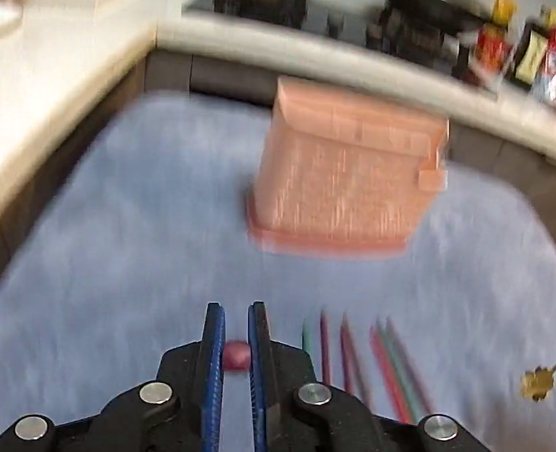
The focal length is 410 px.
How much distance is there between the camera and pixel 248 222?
1.392 ft

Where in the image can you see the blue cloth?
(129, 242)

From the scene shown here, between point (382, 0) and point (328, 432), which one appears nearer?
point (328, 432)

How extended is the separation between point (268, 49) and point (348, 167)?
461mm

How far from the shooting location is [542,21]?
879 millimetres

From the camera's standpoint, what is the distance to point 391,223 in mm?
414

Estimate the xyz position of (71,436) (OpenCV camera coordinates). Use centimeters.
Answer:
(-3.9, 4.2, 6.4)

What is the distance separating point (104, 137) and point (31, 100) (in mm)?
110

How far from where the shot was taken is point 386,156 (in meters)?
0.34

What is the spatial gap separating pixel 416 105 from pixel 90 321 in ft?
2.35

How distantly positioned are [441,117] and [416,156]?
511 millimetres

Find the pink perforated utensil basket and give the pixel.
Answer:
[344,192]

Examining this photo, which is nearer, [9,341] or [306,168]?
[9,341]

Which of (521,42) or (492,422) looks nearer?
(492,422)

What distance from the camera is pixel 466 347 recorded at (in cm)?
37.7

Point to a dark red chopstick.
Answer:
[236, 356]

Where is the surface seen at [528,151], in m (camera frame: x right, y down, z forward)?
(0.602, -0.168, 0.827)

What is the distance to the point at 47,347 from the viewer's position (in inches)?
10.54

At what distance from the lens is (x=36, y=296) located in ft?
0.97

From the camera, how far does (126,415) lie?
0.07 metres
